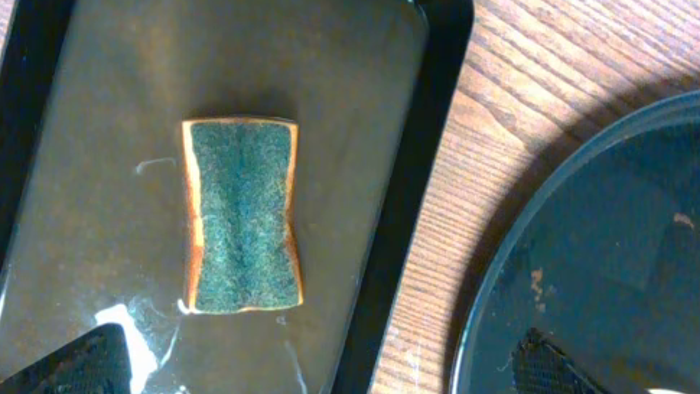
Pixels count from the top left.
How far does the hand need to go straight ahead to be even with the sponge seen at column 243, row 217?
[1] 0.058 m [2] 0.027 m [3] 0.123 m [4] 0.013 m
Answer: 3
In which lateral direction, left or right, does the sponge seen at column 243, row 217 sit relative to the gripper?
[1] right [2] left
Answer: 2
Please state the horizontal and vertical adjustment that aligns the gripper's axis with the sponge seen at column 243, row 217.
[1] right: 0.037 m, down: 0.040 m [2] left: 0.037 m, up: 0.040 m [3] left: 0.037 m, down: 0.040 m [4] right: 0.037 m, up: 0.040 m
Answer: 3
